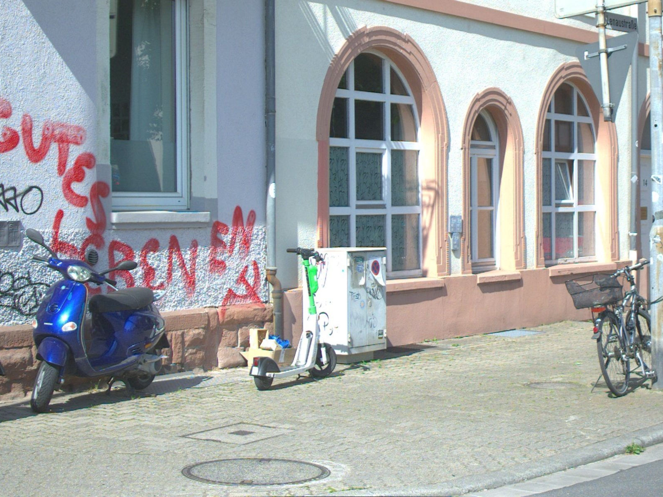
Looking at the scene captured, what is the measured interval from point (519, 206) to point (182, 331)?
6.57 metres

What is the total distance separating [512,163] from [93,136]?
24.7 ft

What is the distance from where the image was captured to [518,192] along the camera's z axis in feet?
58.7

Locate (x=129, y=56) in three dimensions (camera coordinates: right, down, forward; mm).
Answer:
(-2096, -1988, 14791)

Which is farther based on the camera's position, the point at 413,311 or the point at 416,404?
the point at 413,311

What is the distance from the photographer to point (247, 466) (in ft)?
28.6

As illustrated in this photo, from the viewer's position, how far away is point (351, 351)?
1362cm

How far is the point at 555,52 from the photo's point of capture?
18.4 m

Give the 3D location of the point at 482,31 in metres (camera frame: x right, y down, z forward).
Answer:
(1.80, -2.57, 16.89)

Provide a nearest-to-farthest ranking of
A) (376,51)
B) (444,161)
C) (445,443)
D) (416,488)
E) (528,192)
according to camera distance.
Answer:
1. (416,488)
2. (445,443)
3. (376,51)
4. (444,161)
5. (528,192)

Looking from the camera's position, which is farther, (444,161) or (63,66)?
(444,161)

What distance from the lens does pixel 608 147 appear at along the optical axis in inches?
796

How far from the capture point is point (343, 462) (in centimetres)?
897

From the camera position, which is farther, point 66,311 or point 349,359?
point 349,359

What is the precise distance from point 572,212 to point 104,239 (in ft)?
29.9

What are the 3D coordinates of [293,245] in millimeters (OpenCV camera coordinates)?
(-378, -27, 13971)

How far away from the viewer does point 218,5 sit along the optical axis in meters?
13.0

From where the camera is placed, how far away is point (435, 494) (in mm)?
7951

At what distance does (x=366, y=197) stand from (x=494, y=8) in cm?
332

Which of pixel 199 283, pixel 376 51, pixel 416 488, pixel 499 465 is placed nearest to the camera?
pixel 416 488

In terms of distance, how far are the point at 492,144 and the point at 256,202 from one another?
5066 mm

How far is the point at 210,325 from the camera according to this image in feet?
42.2

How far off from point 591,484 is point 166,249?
5.20m
